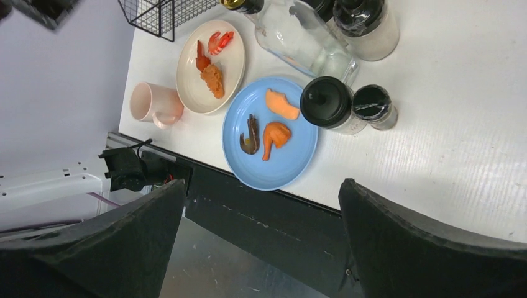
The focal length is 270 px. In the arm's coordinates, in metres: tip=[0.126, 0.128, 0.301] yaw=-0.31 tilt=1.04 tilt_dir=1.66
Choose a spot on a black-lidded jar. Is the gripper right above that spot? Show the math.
Black-lidded jar: pixel (326, 97)
Spot straight below the gripper: (375, 170)
Offset right in the image: about -0.032 m
Offset up in the image: about 0.090 m
Image right, in the arm's axes = (cos(yaw), sin(yaw)) = (cos(-0.31), sin(-0.31)) = (0.952, -0.305)
Image up, in the arm's axes = (-sin(yaw), cos(yaw)) = (0.305, 0.952)
Move = offset right * image right + offset up * image up = -0.032 * (0.952, -0.305) + 0.090 * (0.305, 0.952) = (-0.003, 0.095) m
New position = tip + move = (0.126, 0.128) + (-0.003, 0.095) = (0.123, 0.223) m
Distance to move = sqrt((-0.003)^2 + 0.095^2) = 0.095 m
Lined up (within 0.02 m)? 0.095 >= 0.02, so no
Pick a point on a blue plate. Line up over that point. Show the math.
Blue plate: pixel (268, 175)
Spot straight below the gripper: (375, 170)
Offset right in the image: about -0.182 m
Offset up in the image: about -0.012 m
Image right, in the arm's axes = (cos(yaw), sin(yaw)) = (cos(-0.31), sin(-0.31)) = (0.952, -0.305)
Image up, in the arm's axes = (-sin(yaw), cos(yaw)) = (0.305, 0.952)
Move = offset right * image right + offset up * image up = -0.182 * (0.952, -0.305) + (-0.012) * (0.305, 0.952) = (-0.177, 0.044) m
New position = tip + move = (0.126, 0.128) + (-0.177, 0.044) = (-0.051, 0.172) m
Distance to move = sqrt((-0.177)^2 + 0.044^2) = 0.182 m
Lined up before the move (within 0.02 m)? 0.182 >= 0.02, so no
